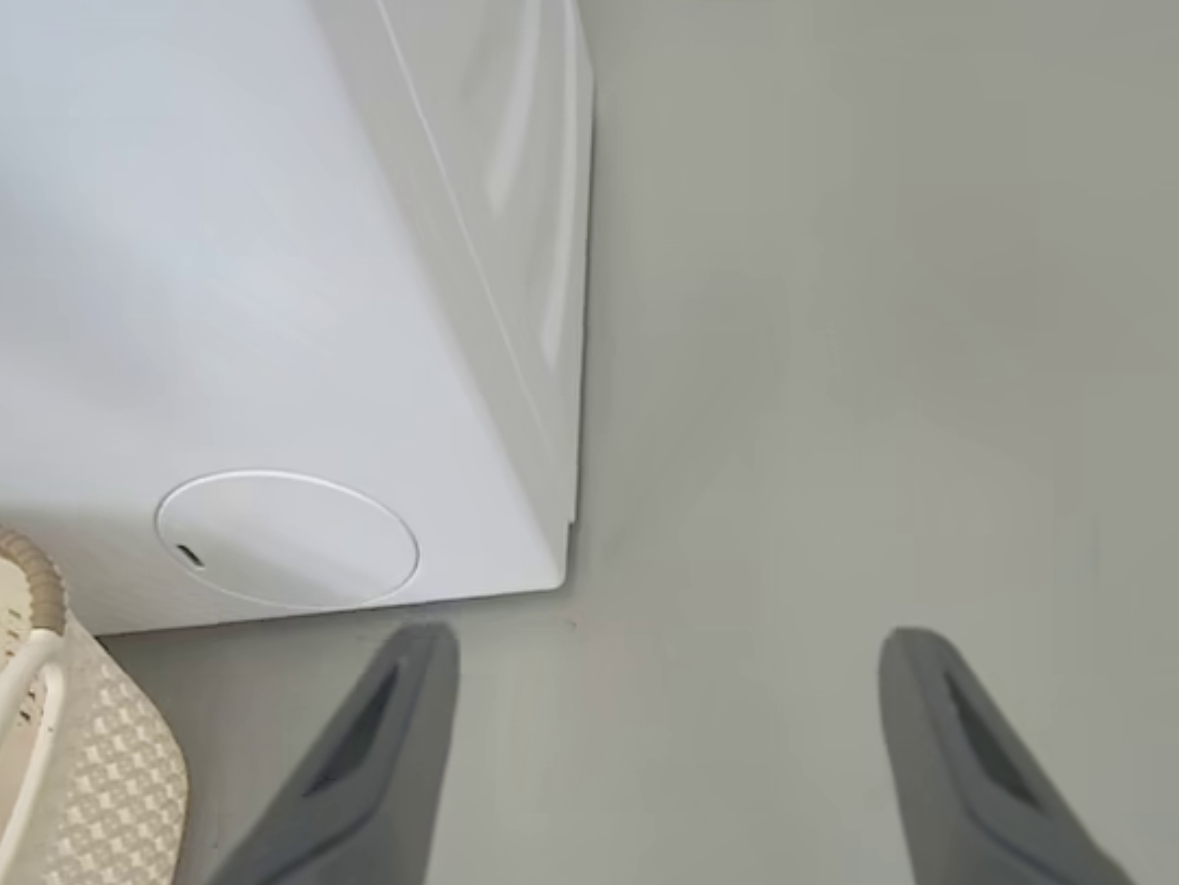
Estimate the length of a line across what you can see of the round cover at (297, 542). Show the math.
Real size: about 10.3 cm
Endpoints: (160, 506), (412, 573)
Size in pixels = sqrt((412 - 160)^2 + (573 - 506)^2) = 261 px
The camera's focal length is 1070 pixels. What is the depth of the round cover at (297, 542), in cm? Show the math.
Depth = focal length * real size / size in pixels = 1070 * 10.3 / 261 = 42.2 cm
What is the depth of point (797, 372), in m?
0.538
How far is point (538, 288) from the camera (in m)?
0.469
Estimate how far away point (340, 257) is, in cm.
31.7
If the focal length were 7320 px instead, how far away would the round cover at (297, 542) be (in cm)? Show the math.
Depth = focal length * real size / size in pixels = 7320 * 10.3 / 261 = 288.9 cm
